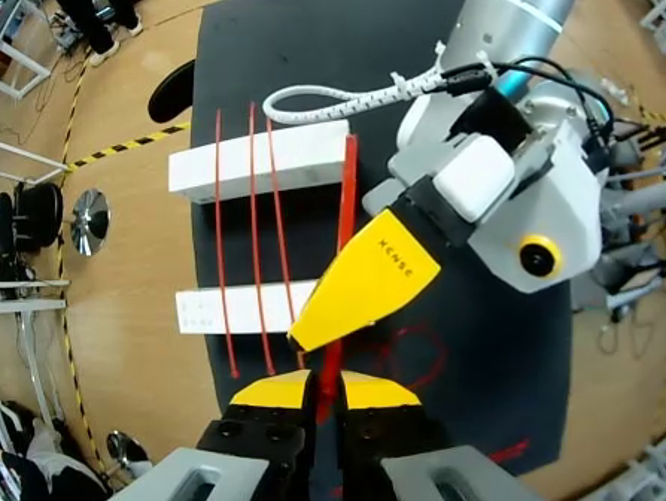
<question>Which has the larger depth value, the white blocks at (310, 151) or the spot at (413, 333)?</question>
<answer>the spot at (413, 333)</answer>
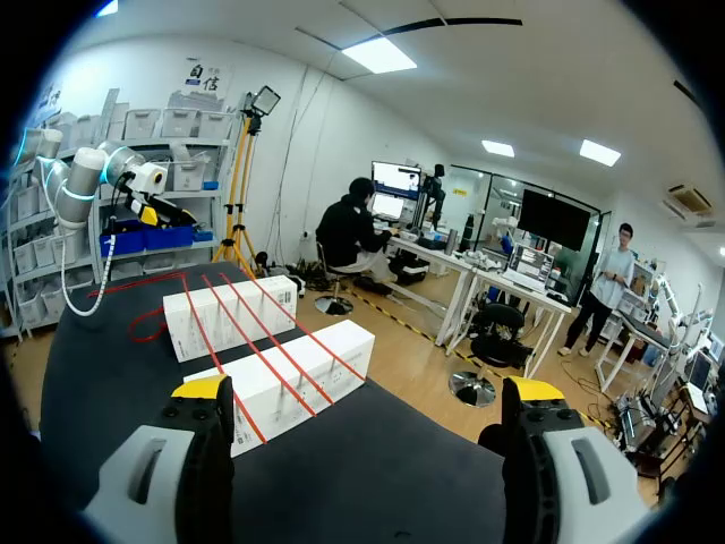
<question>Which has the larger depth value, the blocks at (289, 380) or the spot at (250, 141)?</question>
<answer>the spot at (250, 141)</answer>
